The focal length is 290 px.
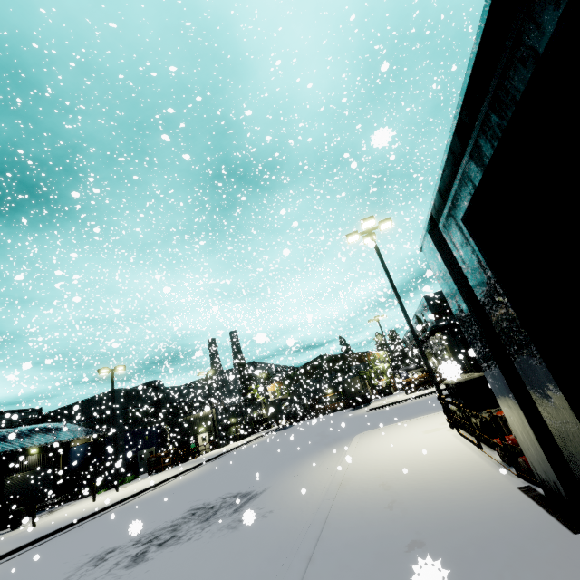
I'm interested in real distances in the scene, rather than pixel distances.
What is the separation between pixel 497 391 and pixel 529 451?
980mm

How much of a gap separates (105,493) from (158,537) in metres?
22.8

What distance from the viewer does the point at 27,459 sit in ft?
102

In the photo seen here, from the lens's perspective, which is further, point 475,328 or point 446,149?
point 475,328

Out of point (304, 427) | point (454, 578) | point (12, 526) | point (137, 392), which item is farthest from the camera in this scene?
point (137, 392)

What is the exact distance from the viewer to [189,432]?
3950 cm

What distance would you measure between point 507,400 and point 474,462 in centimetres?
353

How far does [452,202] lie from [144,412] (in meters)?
44.0

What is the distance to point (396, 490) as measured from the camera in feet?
22.8

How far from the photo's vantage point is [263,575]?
549 cm

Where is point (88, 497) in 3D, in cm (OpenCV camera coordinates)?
(-1896, 1947, 2727)

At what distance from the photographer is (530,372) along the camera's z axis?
425 cm

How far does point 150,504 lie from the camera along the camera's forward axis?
15633 millimetres

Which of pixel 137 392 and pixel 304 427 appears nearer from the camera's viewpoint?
pixel 304 427

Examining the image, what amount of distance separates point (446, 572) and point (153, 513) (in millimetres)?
16597

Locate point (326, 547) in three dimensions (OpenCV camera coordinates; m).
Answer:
(0.66, 4.66, 5.25)

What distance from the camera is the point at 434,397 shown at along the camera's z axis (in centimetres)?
2669

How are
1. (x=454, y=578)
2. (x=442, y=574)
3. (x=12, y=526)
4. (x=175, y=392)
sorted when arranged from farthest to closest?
(x=175, y=392) > (x=12, y=526) > (x=454, y=578) > (x=442, y=574)

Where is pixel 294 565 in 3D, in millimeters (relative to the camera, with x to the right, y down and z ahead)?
(69, 4665, 4902)

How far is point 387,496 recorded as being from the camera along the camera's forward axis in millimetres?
6770

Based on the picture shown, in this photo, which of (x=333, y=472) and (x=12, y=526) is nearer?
(x=333, y=472)

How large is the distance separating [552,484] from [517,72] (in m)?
5.56

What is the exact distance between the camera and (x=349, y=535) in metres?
5.48
